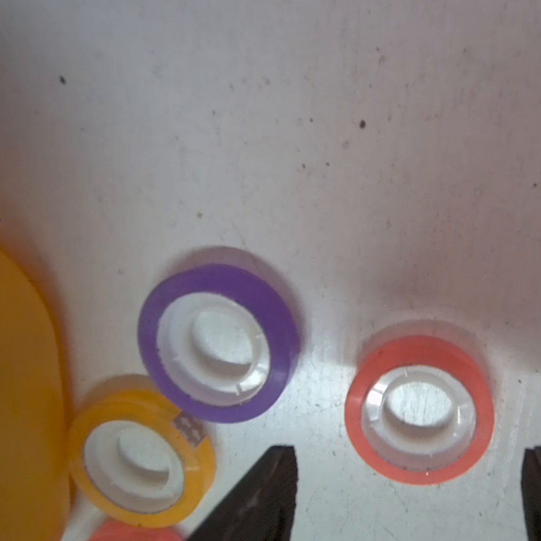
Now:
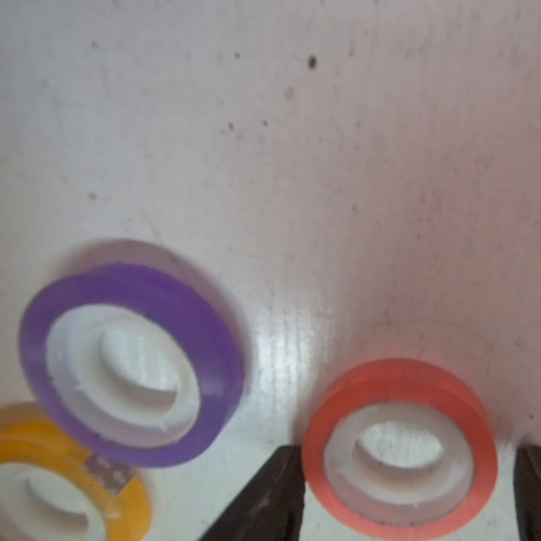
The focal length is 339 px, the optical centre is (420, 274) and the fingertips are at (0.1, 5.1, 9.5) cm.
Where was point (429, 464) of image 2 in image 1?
[441, 422]
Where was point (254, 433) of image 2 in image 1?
[305, 395]
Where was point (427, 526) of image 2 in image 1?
[440, 470]
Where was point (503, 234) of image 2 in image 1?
[494, 240]
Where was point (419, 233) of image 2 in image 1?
[434, 240]
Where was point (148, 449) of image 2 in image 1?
[225, 407]
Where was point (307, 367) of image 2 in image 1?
[349, 342]
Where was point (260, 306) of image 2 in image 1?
[316, 296]
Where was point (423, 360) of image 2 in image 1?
[436, 336]
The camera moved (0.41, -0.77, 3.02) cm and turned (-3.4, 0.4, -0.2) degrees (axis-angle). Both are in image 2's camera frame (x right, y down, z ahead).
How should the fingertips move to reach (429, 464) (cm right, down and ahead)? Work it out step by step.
In image 1: (441, 422)
Lens distortion: small
Corrected for the turn = (441, 422) rotated by (3.4, -0.4, 0.2) degrees = (438, 399)
Parallax in y = 399 - 464 = -65 px
Pixels from centre = 399 - 274 = 125 px
Depth = (focal length * move down - pixels from centre * move ahead) / parallax = (339 * (-0.77) - 125 * 3.02) / (-65) = (-261.03 - 377.5) / (-65) = -638.53 / (-65) = 9.8 cm
Right of the camera: about 0.3 cm
Down from the camera: about 5.1 cm
From the fingertips = (right, down, depth) - fingertips = (0.3, 5.1, 9.8) - (0.1, 5.1, 9.5) = (0.2, 0.0, 0.3) cm
Is that point where the fingertips would close? yes
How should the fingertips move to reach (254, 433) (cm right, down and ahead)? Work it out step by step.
In image 1: (305, 395)
Lens distortion: small
Corrected for the turn = (305, 395) rotated by (3.4, -0.4, 0.2) degrees = (304, 373)
Parallax in y = 373 - 433 = -60 px
Pixels from centre = 373 - 274 = 99 px
Depth = (focal length * move down - pixels from centre * move ahead) / parallax = (339 * (-0.77) - 99 * 3.02) / (-60) = (-261.03 - 298.98) / (-60) = -560.01 / (-60) = 9.3 cm
Right of the camera: about -4.6 cm
Down from the camera: about 4.1 cm
From the fingertips = (right, down, depth) - fingertips = (-4.6, 4.1, 9.3) - (0.1, 5.1, 9.5) = (-4.7, -1.0, -0.2) cm
Is that point where the fingertips would close? maybe
